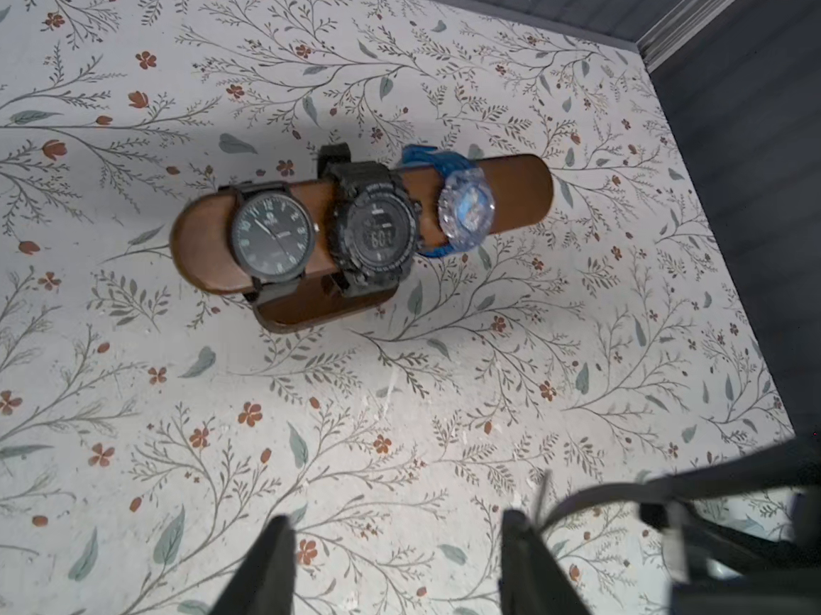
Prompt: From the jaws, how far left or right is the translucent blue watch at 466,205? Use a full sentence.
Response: The TCP must translate sideways to align with the translucent blue watch at 466,205, by 0.045 m right.

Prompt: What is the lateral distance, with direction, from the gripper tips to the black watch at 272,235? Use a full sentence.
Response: The left-right offset of the black watch at 272,235 with respect to the end effector is 0.054 m left.

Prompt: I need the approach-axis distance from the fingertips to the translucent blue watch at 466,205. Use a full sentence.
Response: The approach-axis offset between the TCP and the translucent blue watch at 466,205 is 0.192 m.

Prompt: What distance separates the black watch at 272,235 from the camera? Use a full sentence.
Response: From the viewpoint of this photo, the black watch at 272,235 is 0.224 m away.

